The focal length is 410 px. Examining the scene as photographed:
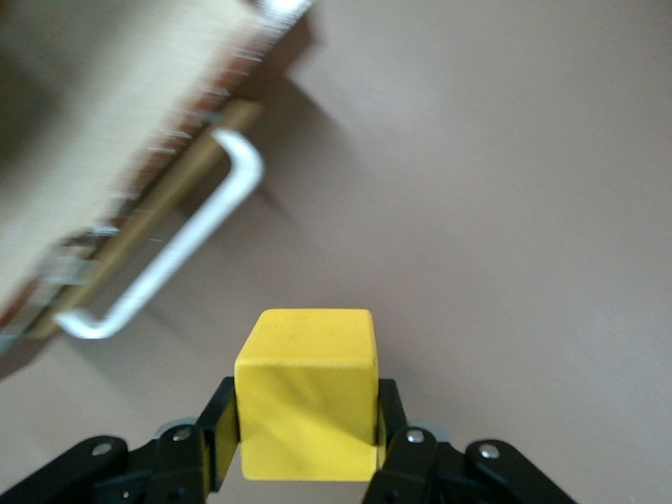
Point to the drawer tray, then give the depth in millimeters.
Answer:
(96, 126), 274 millimeters

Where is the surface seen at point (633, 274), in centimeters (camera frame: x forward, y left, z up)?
(38.6, -28.3, -2.0)

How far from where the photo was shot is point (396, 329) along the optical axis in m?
0.407

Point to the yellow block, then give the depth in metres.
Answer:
(307, 394), 0.139 metres

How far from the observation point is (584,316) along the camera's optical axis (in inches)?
15.52

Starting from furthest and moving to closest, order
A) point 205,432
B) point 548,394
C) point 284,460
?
point 548,394
point 284,460
point 205,432

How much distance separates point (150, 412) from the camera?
436mm

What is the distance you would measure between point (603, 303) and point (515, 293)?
0.086m

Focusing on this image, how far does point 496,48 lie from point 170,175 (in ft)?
1.015

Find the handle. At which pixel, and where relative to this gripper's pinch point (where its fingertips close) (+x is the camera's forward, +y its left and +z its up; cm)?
[180,253], offset (6.8, 8.0, 6.0)

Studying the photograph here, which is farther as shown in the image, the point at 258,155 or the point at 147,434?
the point at 147,434

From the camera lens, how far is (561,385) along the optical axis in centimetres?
40.5

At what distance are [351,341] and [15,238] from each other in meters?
0.271

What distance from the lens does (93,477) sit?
0.099m

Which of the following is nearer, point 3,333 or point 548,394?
point 3,333

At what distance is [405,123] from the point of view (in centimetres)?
37.8

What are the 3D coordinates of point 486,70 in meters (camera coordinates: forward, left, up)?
(0.367, -0.135, 0.166)

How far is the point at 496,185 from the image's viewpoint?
38.1 cm

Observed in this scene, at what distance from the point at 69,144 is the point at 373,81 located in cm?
25.2

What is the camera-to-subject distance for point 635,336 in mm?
394
